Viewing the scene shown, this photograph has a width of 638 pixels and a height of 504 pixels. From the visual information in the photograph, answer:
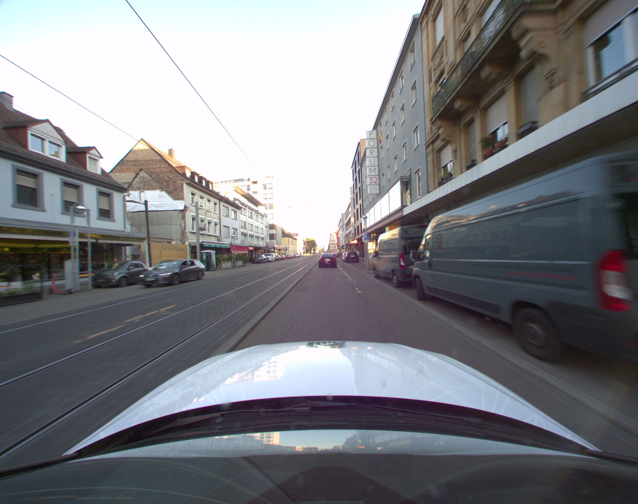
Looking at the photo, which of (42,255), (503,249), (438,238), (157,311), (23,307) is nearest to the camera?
(503,249)

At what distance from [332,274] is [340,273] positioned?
1305 millimetres

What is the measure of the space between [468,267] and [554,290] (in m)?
1.70

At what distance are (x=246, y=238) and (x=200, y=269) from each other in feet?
115

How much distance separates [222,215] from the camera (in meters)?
37.7

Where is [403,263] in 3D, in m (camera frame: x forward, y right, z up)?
(9.15, 3.07, -0.49)

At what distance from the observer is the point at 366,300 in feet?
24.4

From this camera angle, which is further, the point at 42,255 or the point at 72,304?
the point at 42,255

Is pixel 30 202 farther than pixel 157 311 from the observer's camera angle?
Yes

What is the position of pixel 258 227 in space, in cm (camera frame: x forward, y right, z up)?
(5914, -1604, 560)

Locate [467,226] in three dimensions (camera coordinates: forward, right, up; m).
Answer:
(4.64, 2.79, 0.46)

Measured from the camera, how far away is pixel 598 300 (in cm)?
246

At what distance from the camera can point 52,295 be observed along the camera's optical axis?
1158cm

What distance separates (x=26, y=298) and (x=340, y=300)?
1253cm

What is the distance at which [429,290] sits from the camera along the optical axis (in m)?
6.39

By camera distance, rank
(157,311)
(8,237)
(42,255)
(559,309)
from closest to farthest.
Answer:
(559,309) → (157,311) → (8,237) → (42,255)

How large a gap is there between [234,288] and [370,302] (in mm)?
6314

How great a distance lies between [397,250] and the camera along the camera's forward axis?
9.31m

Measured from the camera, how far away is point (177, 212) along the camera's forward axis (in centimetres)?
2759

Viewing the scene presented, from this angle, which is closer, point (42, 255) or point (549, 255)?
point (549, 255)

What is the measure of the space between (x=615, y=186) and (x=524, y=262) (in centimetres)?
120

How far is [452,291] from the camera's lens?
17.2ft

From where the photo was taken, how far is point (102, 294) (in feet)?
37.6
